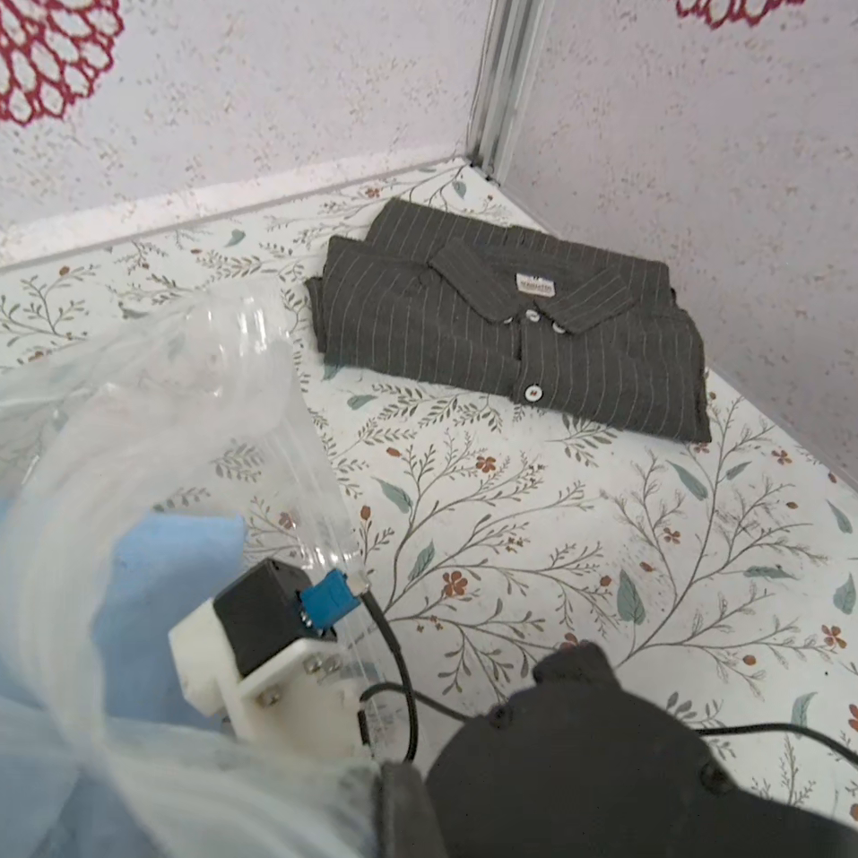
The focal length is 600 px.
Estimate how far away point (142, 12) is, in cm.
44.0
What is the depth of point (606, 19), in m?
0.547
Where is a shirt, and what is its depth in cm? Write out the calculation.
Pixel: (535, 318)
Endpoints: (325, 269), (703, 358)
Apparent span = sqrt((703 - 325)^2 + (358 - 269)^2) = 388 px
Real span: about 30.2 cm
Distance from the camera = focal length * real span / apparent span = 600 * 30.2 / 388 = 46.7 cm
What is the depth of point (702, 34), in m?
0.486
